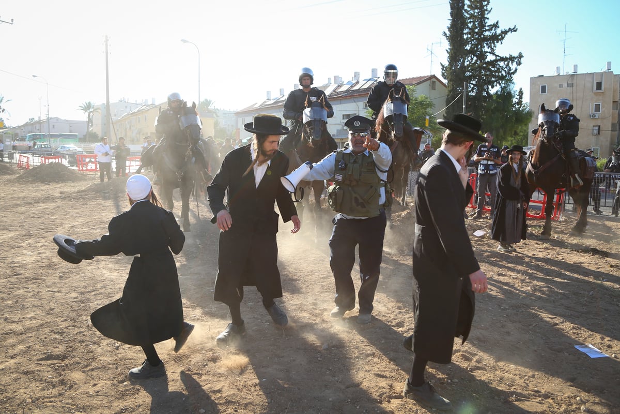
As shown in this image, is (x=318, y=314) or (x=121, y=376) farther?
(x=318, y=314)

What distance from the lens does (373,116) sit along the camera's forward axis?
9.98 meters

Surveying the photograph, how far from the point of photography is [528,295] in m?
5.91

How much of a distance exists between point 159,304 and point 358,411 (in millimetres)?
1838

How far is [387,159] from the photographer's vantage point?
472cm

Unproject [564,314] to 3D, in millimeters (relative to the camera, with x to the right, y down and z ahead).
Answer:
(3096, 1308, 5215)

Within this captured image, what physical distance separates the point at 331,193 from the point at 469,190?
179 centimetres

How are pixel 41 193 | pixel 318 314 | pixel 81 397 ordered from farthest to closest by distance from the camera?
pixel 41 193, pixel 318 314, pixel 81 397

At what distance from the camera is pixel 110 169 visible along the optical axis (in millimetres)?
19766

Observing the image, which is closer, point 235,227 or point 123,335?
point 123,335

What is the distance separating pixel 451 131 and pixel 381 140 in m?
5.62

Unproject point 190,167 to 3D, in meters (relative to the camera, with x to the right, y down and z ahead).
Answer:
(-2.63, -0.86, 9.46)

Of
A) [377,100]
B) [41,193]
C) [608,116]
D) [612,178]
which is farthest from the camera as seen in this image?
[608,116]

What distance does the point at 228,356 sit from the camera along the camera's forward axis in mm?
4086

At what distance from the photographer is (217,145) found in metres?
21.7

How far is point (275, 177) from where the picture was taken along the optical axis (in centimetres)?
434

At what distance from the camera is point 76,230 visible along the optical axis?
9664 millimetres

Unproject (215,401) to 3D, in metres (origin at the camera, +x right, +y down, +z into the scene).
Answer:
(-0.74, 1.52, 3.35)

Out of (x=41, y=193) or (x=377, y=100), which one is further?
(x=41, y=193)

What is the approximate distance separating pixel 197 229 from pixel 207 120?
57458 mm

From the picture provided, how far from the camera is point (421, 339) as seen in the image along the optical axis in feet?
10.5

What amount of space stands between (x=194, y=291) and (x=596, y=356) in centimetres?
471

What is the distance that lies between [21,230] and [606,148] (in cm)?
6084
